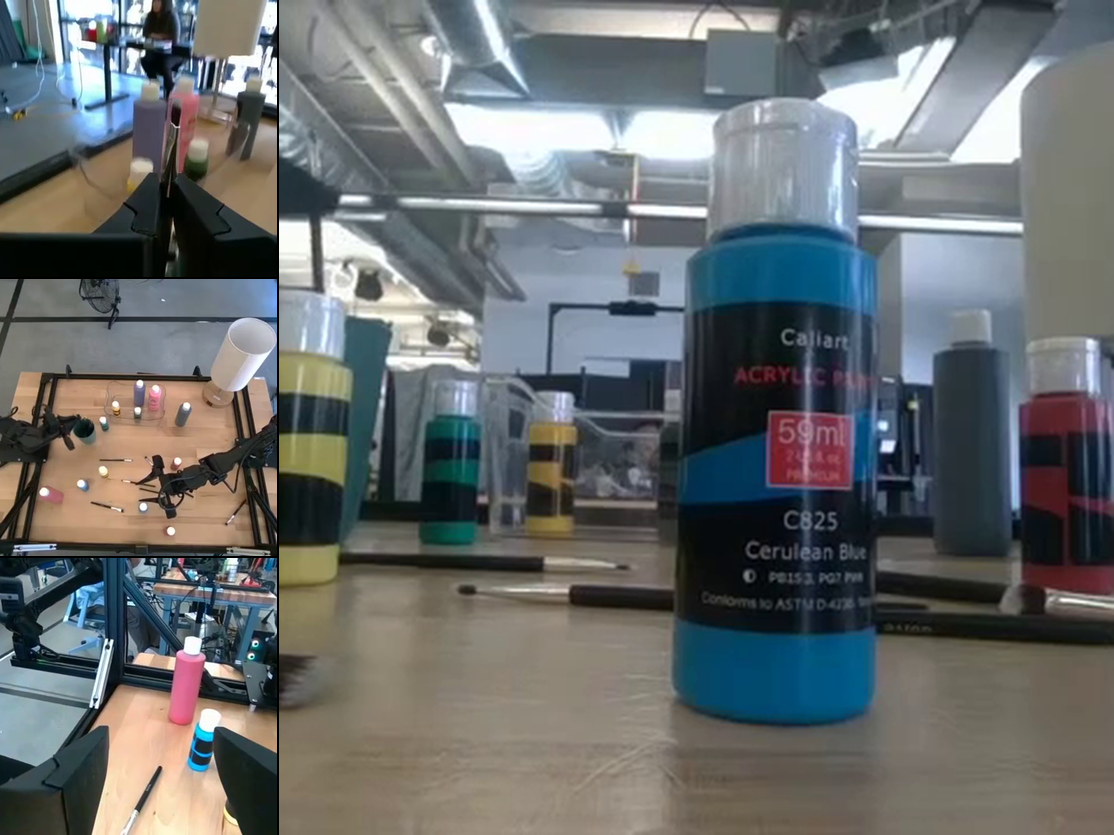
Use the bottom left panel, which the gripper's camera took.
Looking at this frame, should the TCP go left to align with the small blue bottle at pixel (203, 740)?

no

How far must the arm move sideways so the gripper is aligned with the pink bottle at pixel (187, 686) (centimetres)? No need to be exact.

right: 7

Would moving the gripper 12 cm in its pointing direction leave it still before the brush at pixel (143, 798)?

yes

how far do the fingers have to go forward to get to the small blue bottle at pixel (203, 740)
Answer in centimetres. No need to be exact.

21

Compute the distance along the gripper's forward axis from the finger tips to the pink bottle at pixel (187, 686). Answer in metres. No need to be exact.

0.31

